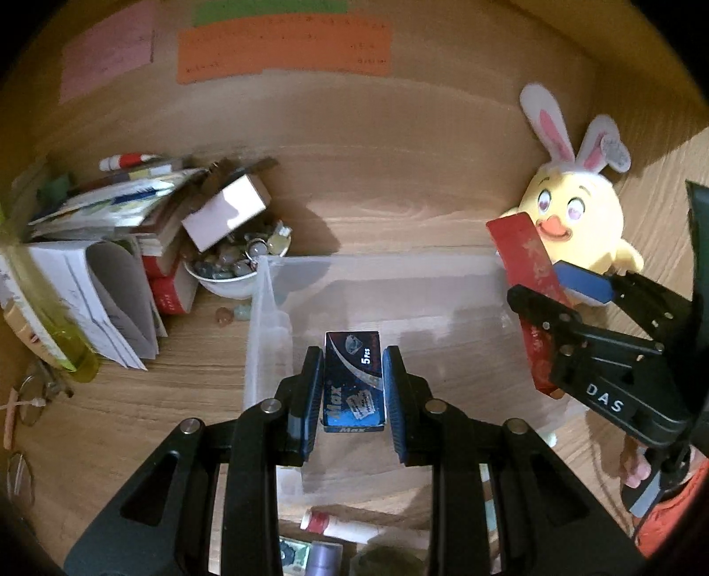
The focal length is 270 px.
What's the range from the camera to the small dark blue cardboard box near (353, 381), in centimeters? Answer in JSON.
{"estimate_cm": 11.0}
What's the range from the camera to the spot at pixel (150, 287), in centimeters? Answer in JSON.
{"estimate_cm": 19.4}
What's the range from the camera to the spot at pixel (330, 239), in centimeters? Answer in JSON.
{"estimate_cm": 32.6}
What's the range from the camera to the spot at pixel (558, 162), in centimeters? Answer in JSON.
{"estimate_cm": 24.3}
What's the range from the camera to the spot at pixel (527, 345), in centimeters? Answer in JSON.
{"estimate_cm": 15.6}
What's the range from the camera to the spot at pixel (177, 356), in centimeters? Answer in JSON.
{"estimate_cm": 20.4}
